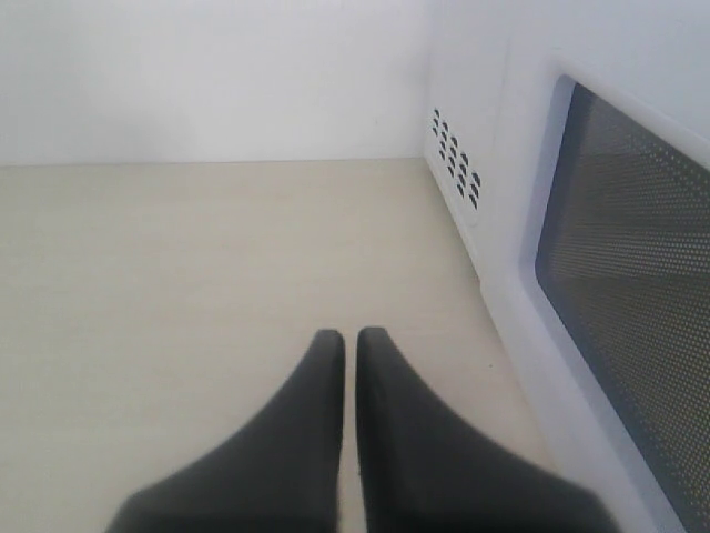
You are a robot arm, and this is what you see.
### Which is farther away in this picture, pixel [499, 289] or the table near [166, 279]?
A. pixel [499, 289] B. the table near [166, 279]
B.

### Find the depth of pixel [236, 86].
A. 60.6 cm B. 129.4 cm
A.

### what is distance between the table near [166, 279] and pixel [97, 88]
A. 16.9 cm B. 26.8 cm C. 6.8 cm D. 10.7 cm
B.

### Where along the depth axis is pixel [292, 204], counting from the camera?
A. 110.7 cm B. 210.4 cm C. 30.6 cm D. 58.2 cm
D.

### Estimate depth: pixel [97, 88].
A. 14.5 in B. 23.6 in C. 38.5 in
B.

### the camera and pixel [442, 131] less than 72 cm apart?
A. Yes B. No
A.

